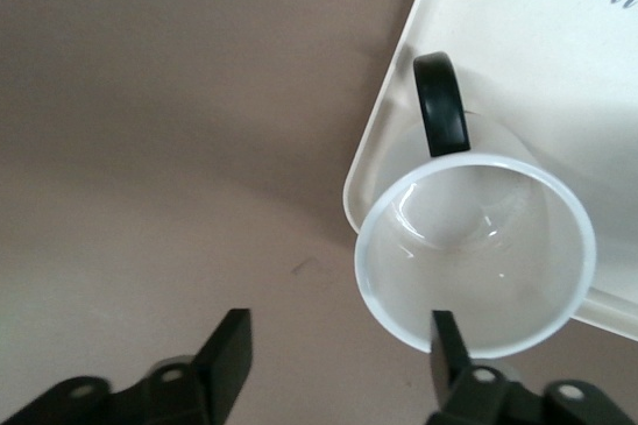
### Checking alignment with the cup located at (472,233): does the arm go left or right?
right

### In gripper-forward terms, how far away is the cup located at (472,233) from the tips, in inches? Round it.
4 inches

